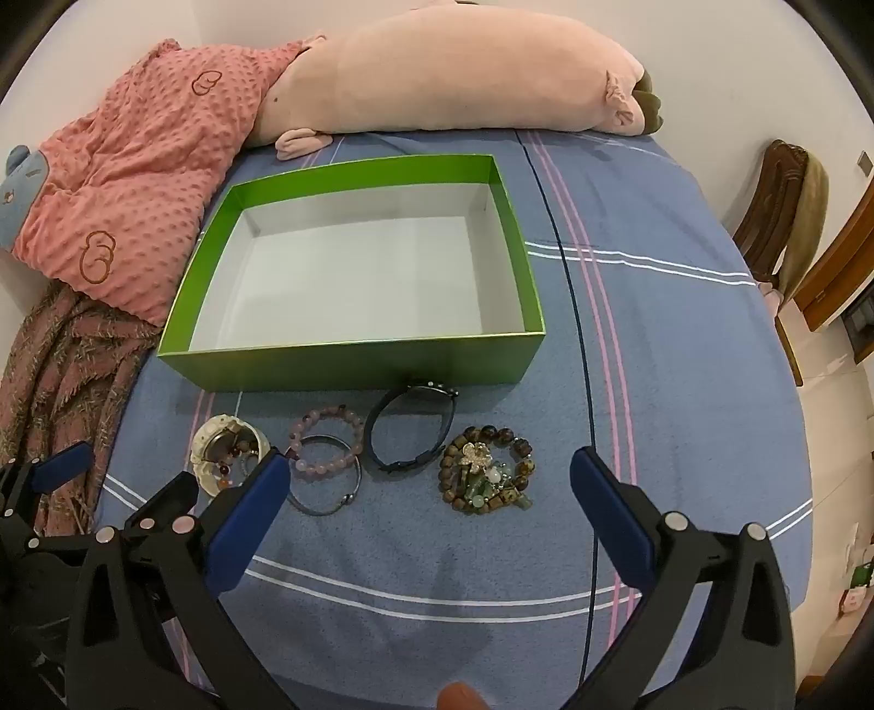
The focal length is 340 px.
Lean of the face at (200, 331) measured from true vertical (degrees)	0
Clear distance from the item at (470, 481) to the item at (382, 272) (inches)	1.3
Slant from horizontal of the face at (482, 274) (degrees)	5
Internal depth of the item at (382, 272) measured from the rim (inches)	2.7
